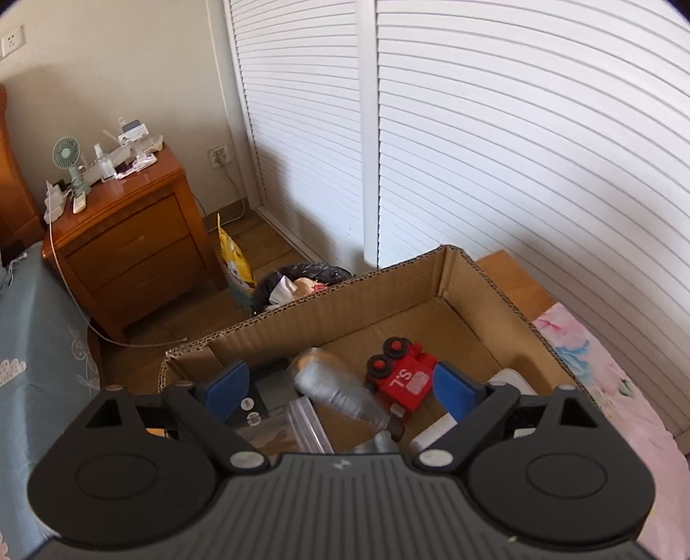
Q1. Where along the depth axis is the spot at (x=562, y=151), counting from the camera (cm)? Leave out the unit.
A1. 29.2

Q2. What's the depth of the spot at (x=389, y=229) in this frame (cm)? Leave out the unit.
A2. 68.6

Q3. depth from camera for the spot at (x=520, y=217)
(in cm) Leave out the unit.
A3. 40.0

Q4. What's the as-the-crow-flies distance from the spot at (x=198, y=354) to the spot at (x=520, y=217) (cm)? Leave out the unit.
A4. 43.2

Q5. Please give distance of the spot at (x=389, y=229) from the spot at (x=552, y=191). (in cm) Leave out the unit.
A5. 38.9

